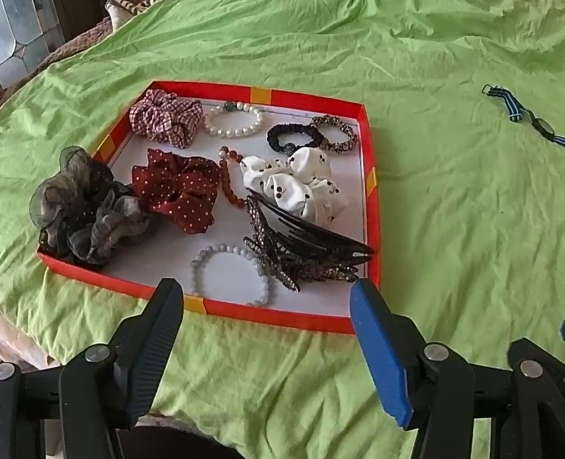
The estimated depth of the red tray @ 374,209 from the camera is 278 mm.
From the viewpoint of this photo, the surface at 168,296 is 101 mm away.
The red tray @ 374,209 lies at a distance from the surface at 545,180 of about 282 mm.
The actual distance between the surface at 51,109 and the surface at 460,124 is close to 552 mm.
